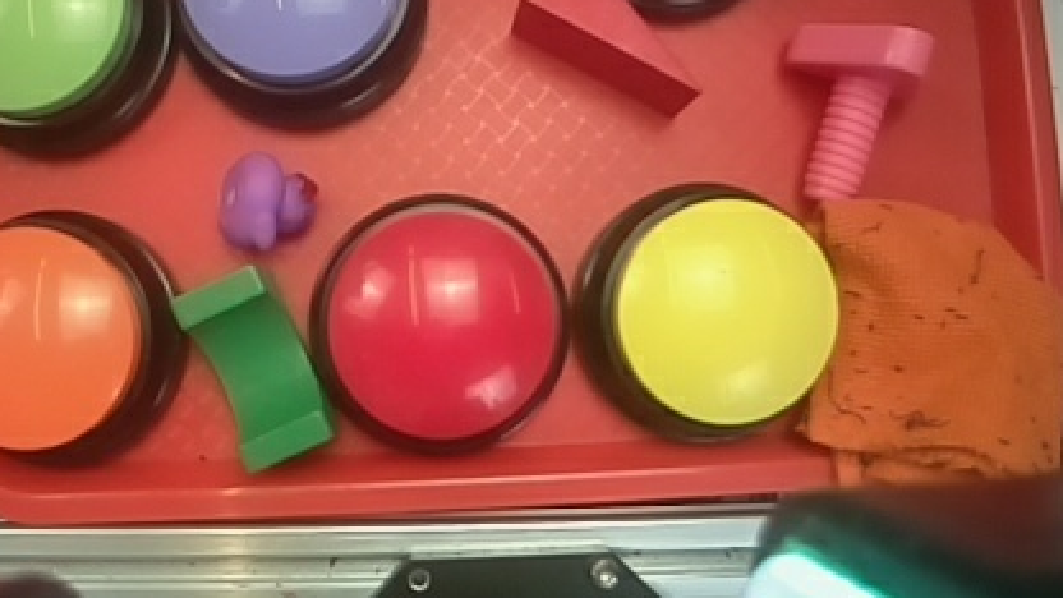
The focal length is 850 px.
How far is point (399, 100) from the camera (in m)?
0.315
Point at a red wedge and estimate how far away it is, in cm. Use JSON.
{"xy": [601, 26], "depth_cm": 29.6}
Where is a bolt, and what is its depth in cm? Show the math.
Position in the image: (854, 98)
Endpoints: (858, 26), (858, 190)
Size in pixels = 190 - 26 = 164 px
True size ≈ 5.9 cm
Depth = focal length · true size / size in pixels = 850 · 5.9 / 164 = 30.6 cm
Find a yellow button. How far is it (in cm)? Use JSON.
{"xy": [716, 310], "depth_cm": 27.9}
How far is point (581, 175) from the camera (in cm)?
31.5
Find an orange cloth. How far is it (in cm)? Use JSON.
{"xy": [941, 341], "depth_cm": 29.2}
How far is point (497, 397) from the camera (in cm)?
28.5
